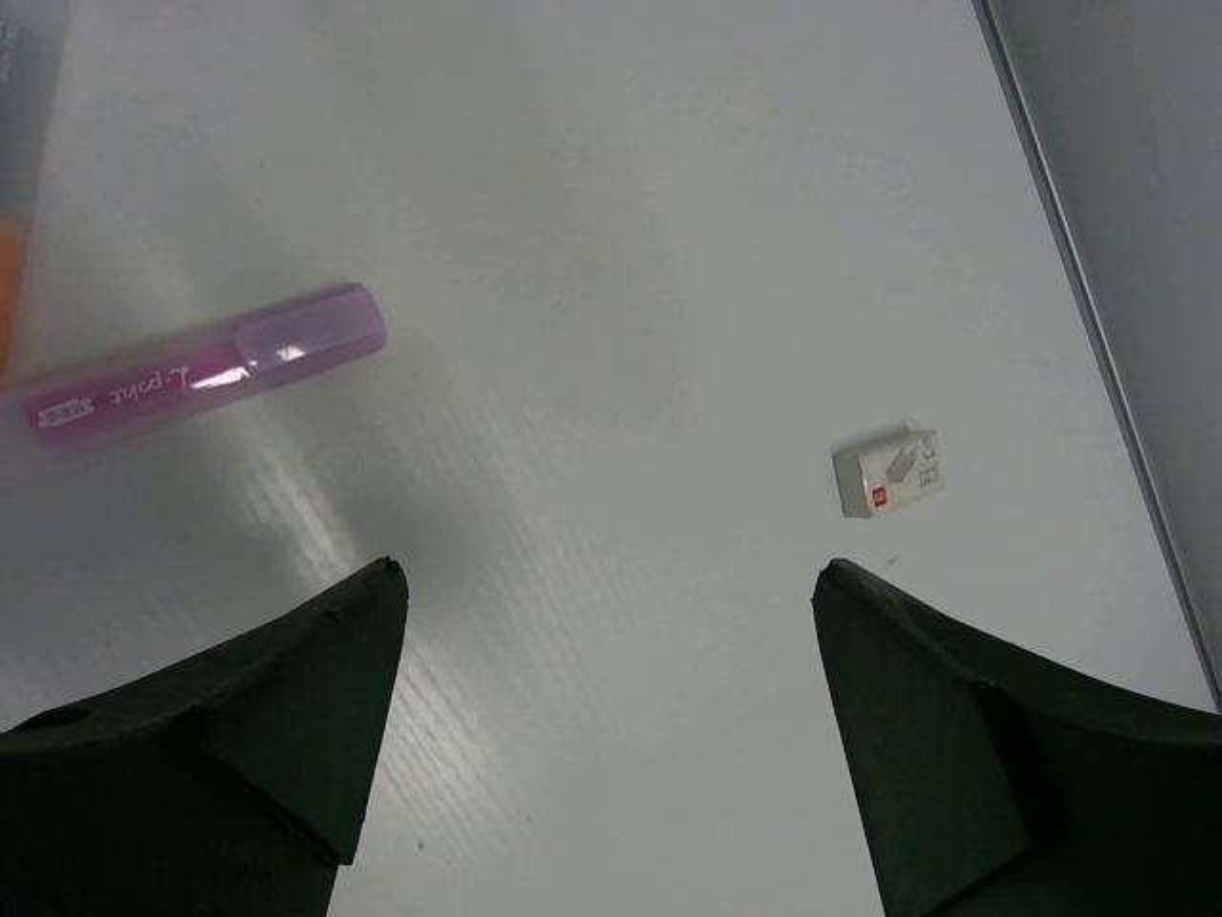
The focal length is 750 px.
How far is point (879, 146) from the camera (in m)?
0.374
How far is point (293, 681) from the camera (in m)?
0.096
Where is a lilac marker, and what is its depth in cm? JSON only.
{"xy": [270, 348], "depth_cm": 22.3}
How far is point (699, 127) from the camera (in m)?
0.320
